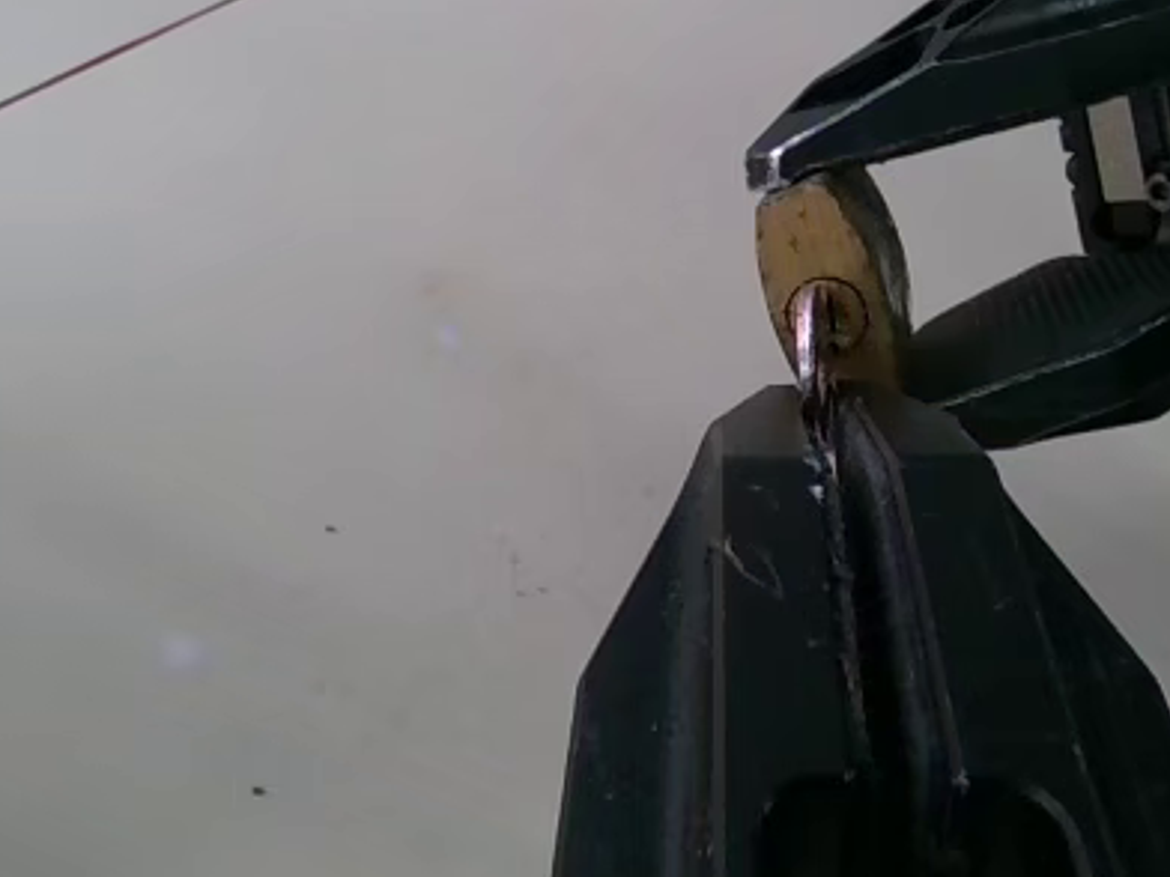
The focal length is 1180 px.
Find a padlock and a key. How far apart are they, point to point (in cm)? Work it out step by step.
Padlock: pixel (831, 249), depth ≈ 10.5 cm
Key: pixel (813, 356), depth ≈ 10.1 cm
Gap across the image ≈ 1.0 cm
Depth gap = 10.5 - 10.1 = 0.4 cm
Straight-line distance = √(gap across the image² + depth gap²) = √(1.0² + 0.4²) = 1.1 cm
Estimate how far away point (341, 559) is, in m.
0.19
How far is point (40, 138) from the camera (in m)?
0.23
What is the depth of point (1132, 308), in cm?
13.6
